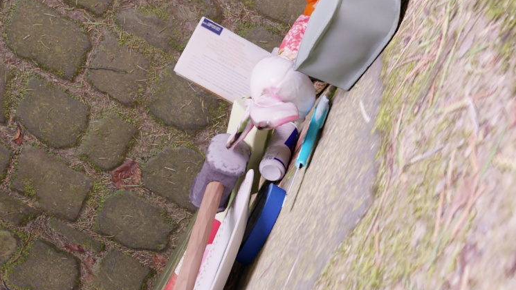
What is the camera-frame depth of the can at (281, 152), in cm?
80.5
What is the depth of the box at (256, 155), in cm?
86.0
